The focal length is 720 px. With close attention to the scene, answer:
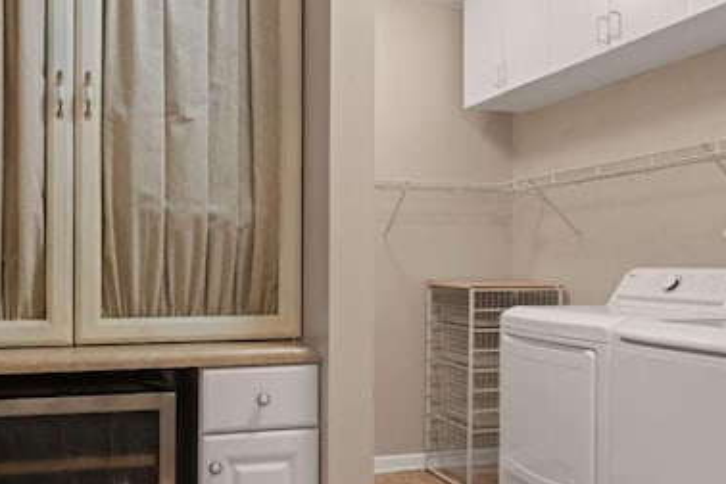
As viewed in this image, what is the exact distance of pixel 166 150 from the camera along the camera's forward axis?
174 cm

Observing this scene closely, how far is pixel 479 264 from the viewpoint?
4.06 m

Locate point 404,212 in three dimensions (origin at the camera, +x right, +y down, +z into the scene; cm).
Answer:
(21, -15, 390)

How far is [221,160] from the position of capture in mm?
1789

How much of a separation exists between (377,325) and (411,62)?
4.66 ft

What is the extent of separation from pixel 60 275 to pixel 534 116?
2.99 metres

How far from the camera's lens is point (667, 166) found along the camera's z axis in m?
3.18

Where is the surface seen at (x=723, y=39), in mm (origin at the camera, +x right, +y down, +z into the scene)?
(1321, -743, 2855)

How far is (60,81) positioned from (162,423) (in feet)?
2.71

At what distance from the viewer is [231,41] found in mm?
1800

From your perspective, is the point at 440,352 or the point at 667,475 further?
the point at 440,352

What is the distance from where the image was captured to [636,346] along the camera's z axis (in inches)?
85.4

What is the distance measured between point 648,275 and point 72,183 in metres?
2.35

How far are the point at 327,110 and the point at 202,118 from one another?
12.6 inches

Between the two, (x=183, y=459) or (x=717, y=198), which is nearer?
(x=183, y=459)

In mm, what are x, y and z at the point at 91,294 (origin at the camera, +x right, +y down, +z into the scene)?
(-645, 125, 1656)

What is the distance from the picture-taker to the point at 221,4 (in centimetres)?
179

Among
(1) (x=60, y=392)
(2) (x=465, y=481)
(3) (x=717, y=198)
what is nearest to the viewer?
(1) (x=60, y=392)

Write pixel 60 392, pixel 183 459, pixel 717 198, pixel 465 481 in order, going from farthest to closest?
pixel 465 481 → pixel 717 198 → pixel 183 459 → pixel 60 392

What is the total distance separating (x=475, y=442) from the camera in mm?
3778

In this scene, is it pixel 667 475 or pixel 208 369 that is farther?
pixel 667 475

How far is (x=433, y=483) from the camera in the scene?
3695 millimetres

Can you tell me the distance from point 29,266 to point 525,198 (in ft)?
9.73
